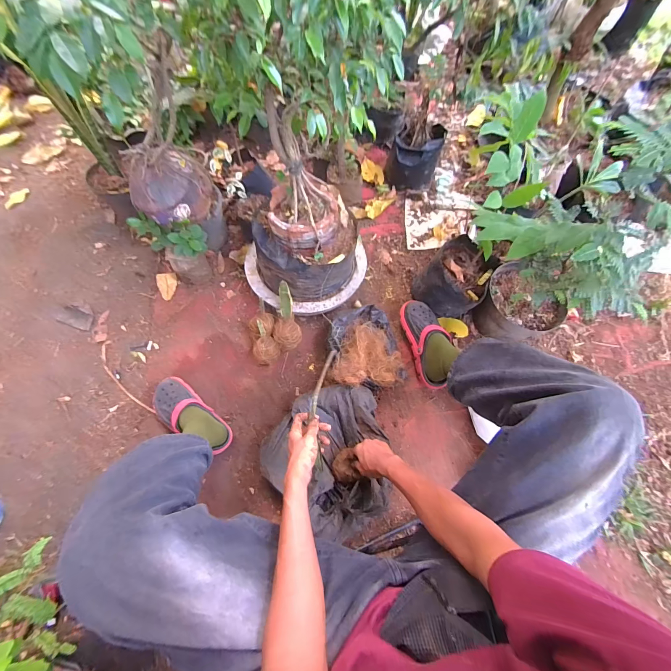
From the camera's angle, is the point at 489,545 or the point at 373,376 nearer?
the point at 489,545

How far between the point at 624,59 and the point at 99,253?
8.314ft

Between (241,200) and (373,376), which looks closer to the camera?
(373,376)

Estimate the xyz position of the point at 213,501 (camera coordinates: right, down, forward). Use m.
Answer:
(-0.307, 0.417, 0.786)

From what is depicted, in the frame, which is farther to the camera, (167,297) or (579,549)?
(167,297)

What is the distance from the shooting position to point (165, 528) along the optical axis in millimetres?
414

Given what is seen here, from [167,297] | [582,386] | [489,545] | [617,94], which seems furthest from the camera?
[617,94]

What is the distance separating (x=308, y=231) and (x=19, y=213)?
1.163 metres

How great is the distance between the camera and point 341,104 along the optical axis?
50.4 centimetres

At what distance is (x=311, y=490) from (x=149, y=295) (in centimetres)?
80.9

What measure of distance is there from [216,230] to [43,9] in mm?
545

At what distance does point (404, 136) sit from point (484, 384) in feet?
3.015

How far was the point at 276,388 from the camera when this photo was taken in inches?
35.92

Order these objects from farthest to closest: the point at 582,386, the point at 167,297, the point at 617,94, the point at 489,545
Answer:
the point at 617,94 → the point at 167,297 → the point at 582,386 → the point at 489,545

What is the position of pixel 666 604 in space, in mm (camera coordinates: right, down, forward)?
(696, 566, 658)

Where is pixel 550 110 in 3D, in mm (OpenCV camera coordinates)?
(774, -809, 1125)

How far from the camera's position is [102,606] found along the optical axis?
356 millimetres

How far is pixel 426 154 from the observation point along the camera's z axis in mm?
1079

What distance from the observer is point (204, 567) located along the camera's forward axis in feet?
1.359

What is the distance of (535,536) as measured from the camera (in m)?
0.424

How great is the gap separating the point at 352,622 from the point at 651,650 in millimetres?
338

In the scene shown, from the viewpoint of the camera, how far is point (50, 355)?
0.923m

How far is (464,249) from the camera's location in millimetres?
886
